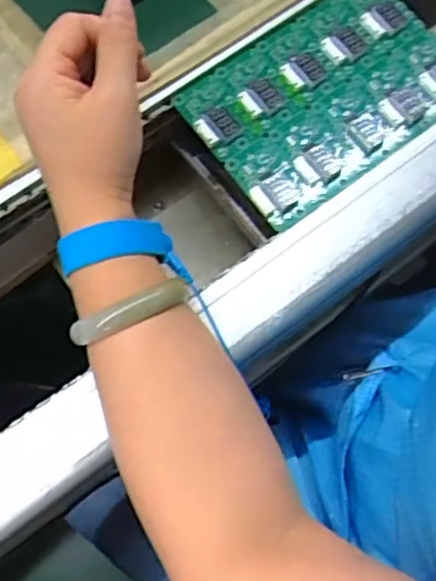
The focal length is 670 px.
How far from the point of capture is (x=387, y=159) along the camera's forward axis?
17.61 inches

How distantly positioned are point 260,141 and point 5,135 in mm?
176

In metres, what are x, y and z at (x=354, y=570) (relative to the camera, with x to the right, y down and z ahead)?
(0.061, 0.126, 0.305)

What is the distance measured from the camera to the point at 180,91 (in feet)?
1.53

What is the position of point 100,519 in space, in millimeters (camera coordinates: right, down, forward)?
(-110, 214, 625)

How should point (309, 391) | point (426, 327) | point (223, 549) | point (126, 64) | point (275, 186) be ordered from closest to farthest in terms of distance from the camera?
point (223, 549) → point (126, 64) → point (275, 186) → point (426, 327) → point (309, 391)

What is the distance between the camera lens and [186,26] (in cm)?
46.7

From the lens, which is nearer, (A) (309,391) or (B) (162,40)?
(B) (162,40)

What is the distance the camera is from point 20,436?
39.4 centimetres

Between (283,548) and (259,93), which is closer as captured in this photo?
(283,548)

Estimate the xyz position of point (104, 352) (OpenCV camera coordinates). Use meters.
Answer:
(-0.059, 0.032, 0.349)

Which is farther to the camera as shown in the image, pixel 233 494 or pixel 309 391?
pixel 309 391

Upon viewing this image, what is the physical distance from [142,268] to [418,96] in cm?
23.0

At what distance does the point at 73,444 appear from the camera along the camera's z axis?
38.9cm

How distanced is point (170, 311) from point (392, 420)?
0.22 metres

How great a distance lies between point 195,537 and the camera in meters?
0.32

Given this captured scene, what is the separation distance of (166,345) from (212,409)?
0.04 meters

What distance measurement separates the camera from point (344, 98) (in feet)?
1.53

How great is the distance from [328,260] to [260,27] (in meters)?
0.18

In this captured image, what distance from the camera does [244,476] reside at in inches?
13.24

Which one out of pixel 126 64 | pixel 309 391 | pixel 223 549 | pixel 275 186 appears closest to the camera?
pixel 223 549

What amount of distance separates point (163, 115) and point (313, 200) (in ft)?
0.41

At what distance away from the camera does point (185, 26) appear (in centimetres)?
46.6
